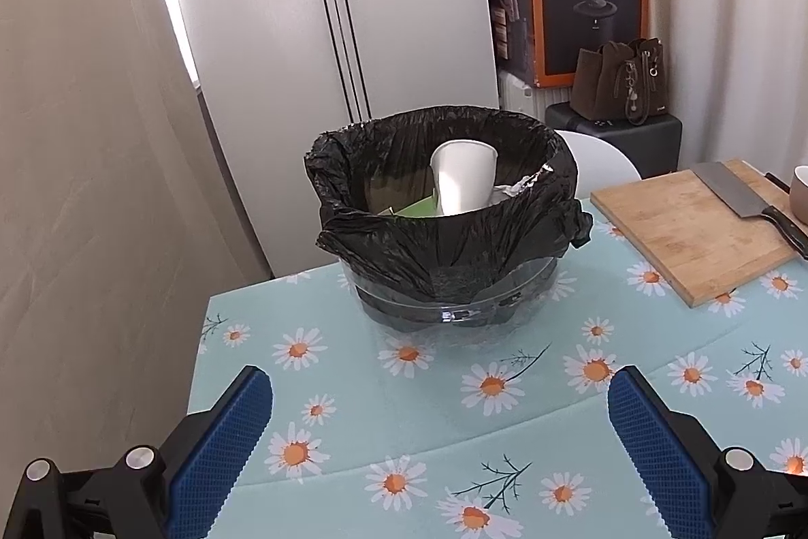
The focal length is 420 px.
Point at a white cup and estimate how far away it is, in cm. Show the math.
Location: (463, 164)
Edges: (434, 179), (496, 172)
Size in the image = sqrt((496 - 434)**2 + (179 - 172)**2) = 62 px
Actual size ~ 6.7 cm
Distance = focal length * actual size / size in the image = 420 * 6.7 / 62 = 45.4 cm
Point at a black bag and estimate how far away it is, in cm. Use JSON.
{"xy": [372, 167], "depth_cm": 48.3}
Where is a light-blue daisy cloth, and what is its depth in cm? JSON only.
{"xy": [437, 518], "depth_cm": 29.5}
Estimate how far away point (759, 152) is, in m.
0.849
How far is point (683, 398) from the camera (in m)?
0.339
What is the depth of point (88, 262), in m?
0.508
